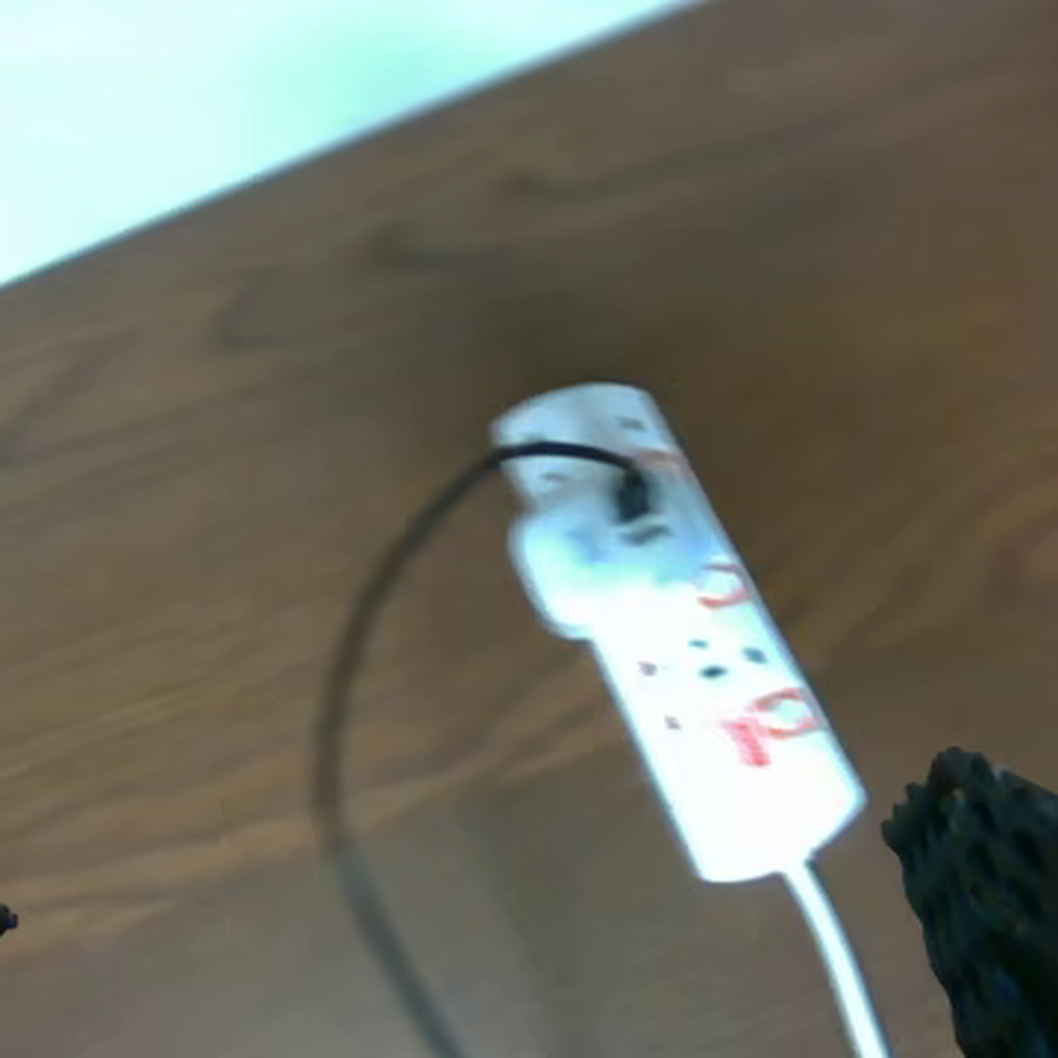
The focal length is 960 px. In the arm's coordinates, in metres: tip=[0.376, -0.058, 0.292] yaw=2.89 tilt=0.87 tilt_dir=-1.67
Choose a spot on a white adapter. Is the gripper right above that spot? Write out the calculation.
White adapter: pixel (636, 586)
Going straight down, the gripper lands at: (543, 935)
Gap right in the picture ~ 0.044 m
Gap up in the picture ~ 0.119 m
Picture right, in the arm's axes = (cos(yaw), sin(yaw)) = (cos(2.89), sin(2.89)) = (-0.969, 0.249)
Picture up, in the arm's axes = (-sin(yaw), cos(yaw)) = (-0.249, -0.969)
Move = gap right * picture right + gap up * picture up = 0.044 * (-0.969, 0.249) + 0.119 * (-0.249, -0.969) = (-0.072, -0.104) m
Target = tip + move = (0.376, -0.058) + (-0.072, -0.104) = (0.304, -0.162) m
Length of the move = sqrt((-0.072)**2 + (-0.104)**2) = 0.126 m
Lined up (within 0.02 m)? 0.126 >= 0.02, so no
